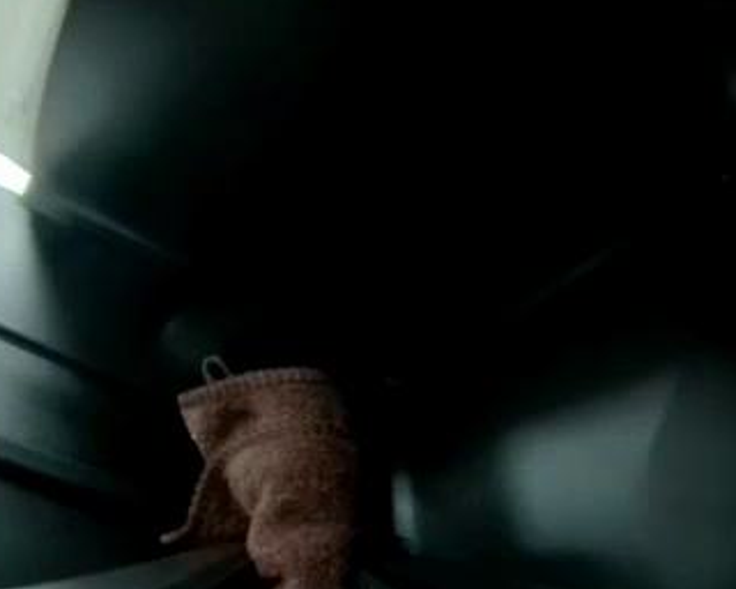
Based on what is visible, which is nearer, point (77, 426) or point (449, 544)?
point (77, 426)

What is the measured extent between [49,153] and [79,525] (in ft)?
0.61

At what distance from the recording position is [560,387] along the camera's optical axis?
0.18 meters

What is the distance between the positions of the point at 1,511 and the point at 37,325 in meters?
0.09

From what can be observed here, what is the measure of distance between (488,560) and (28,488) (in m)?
0.23

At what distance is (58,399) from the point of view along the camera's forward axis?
10.9 centimetres

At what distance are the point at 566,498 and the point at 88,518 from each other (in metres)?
0.23

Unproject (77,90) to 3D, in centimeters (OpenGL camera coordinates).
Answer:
(-12.8, 10.5, -12.2)

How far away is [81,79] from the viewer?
120mm

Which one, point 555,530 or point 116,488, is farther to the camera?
point 555,530

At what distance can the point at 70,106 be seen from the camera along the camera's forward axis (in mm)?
126

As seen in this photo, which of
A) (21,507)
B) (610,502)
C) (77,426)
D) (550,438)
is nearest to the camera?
(21,507)

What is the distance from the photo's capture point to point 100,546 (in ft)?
0.29

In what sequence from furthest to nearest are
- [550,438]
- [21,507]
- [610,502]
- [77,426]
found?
[550,438], [610,502], [77,426], [21,507]

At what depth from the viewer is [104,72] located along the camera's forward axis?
0.12 meters

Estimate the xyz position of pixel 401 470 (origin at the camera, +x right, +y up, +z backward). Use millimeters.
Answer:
(27, -121, -224)

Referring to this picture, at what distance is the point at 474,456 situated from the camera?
199mm

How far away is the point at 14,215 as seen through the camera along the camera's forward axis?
0.14 m

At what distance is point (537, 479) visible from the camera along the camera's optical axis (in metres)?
0.17

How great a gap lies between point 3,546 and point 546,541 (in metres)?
0.25

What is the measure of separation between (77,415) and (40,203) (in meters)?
0.13

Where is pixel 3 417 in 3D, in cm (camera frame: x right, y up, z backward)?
(-14.6, -4.3, -8.7)

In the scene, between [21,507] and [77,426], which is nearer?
[21,507]
